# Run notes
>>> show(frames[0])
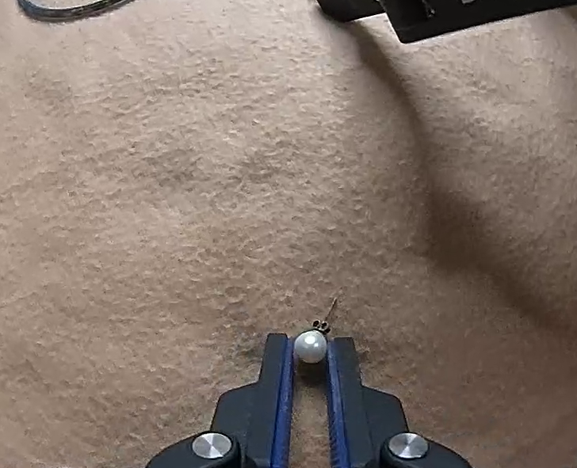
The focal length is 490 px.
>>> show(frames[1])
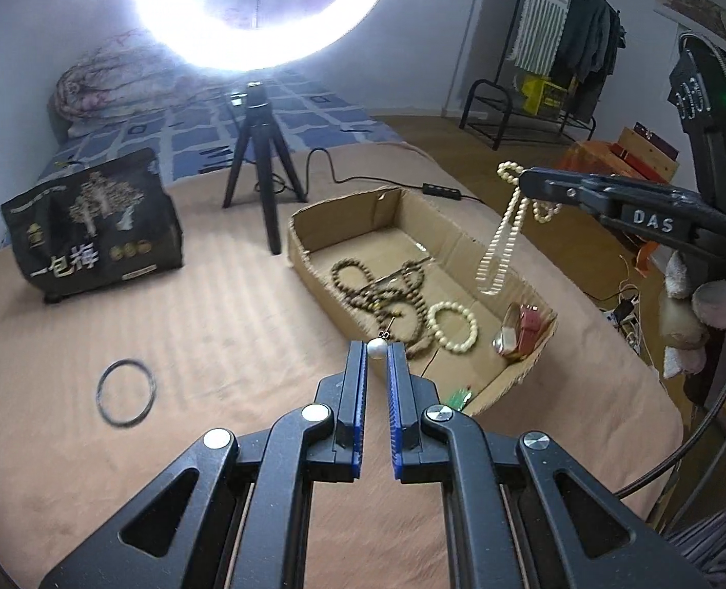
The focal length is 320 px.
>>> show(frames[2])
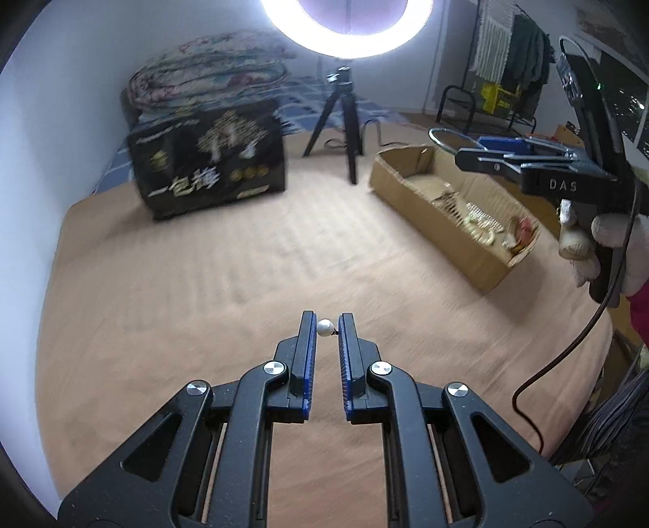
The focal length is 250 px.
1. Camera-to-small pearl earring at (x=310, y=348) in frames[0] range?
About 11.8 cm
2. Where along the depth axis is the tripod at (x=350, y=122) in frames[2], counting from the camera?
About 37.5 cm
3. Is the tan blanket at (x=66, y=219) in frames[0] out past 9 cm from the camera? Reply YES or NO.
YES
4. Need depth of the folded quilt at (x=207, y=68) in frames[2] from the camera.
About 72.2 cm
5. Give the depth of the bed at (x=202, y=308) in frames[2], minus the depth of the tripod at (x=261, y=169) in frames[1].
-8.3 cm
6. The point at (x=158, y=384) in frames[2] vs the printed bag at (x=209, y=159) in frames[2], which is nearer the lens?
The point at (x=158, y=384) in frames[2]
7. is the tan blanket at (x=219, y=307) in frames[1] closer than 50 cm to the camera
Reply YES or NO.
YES
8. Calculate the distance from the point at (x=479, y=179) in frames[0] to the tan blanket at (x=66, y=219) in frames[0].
About 12.5 cm
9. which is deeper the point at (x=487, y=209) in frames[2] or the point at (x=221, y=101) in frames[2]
The point at (x=221, y=101) in frames[2]
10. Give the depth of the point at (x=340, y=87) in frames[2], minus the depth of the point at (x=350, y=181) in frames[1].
-16.1 cm
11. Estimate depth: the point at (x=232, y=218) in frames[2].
About 34.3 cm
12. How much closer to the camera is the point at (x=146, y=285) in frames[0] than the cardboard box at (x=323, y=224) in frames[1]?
22.9 cm
